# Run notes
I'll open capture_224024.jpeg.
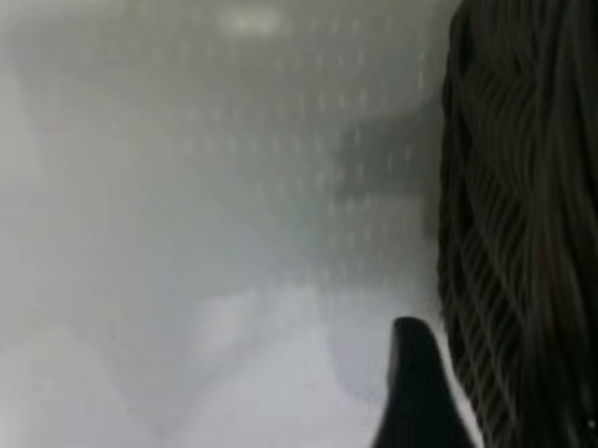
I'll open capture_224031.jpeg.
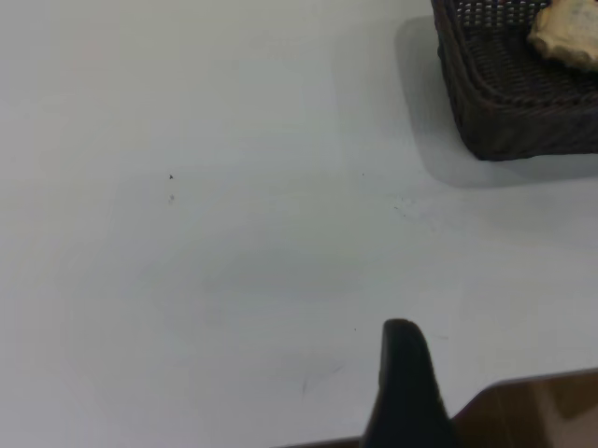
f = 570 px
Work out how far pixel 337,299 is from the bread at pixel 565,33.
31.7 cm.
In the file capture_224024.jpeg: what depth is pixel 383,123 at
18.0 cm.
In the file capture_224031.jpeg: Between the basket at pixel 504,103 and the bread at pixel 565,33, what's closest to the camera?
The basket.
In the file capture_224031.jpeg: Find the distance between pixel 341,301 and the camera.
45.1 cm.
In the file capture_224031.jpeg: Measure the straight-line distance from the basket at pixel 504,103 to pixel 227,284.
25.0 cm.
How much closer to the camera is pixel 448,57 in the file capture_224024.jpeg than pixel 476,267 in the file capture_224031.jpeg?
29.3 cm.
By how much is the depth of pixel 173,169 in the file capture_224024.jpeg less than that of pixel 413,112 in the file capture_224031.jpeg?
36.4 cm.
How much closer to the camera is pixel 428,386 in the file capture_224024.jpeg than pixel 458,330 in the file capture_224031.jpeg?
34.3 cm.
